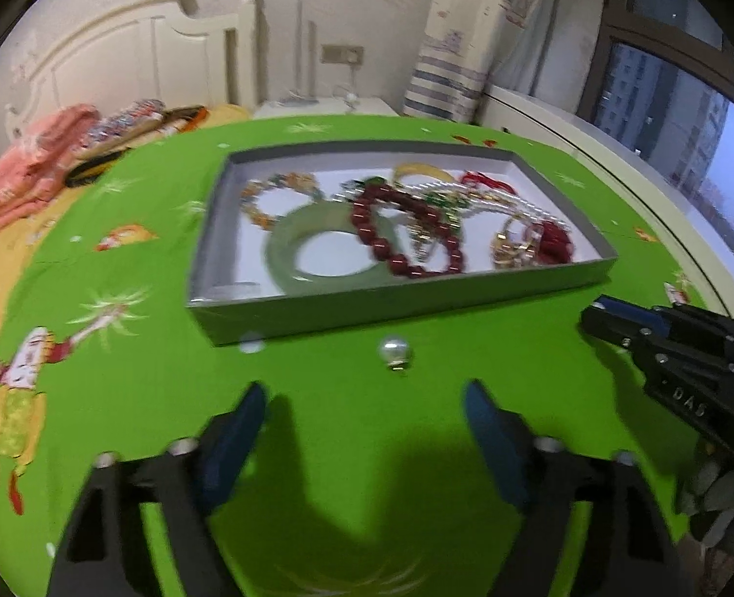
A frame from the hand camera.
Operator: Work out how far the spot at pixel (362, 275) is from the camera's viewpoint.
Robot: Looking through the camera, the spot at pixel (362, 275) is about 14.9 cm away.
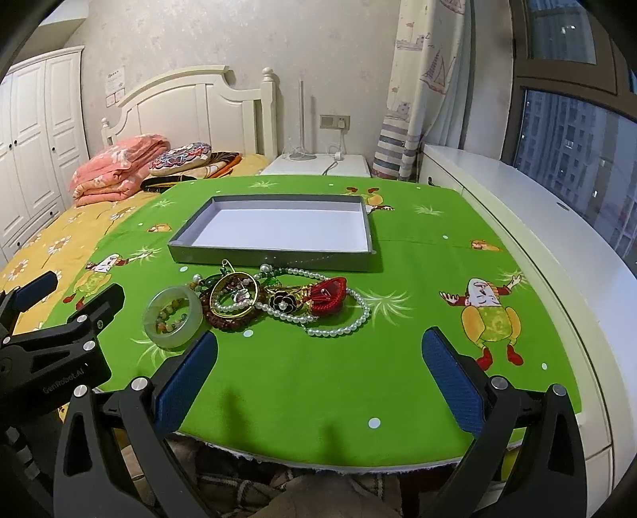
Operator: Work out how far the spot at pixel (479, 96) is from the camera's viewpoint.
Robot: Looking through the camera, the spot at pixel (479, 96) is about 67.5 cm away.
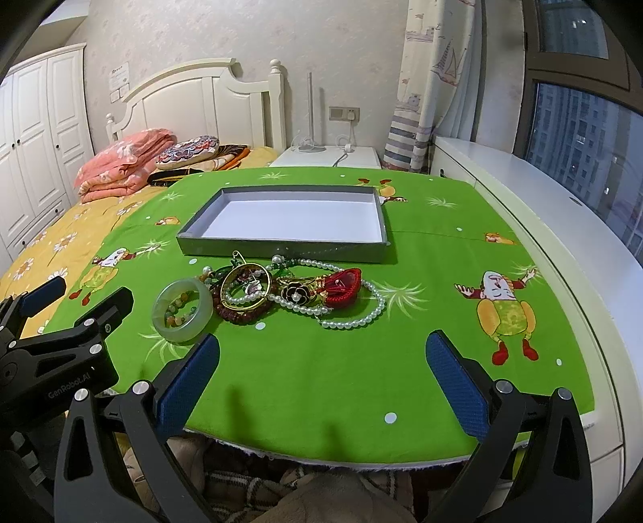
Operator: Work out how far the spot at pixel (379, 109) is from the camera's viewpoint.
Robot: Looking through the camera, the spot at pixel (379, 109) is about 120.0 cm away.
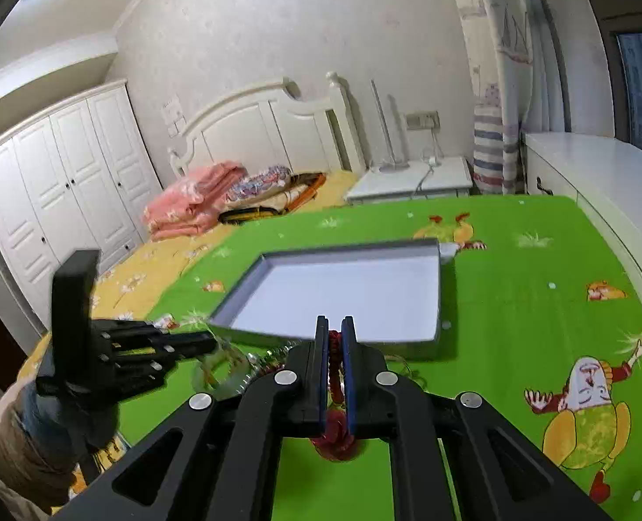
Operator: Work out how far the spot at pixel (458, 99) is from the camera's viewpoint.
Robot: Looking through the camera, the spot at pixel (458, 99) is about 101.0 cm away.
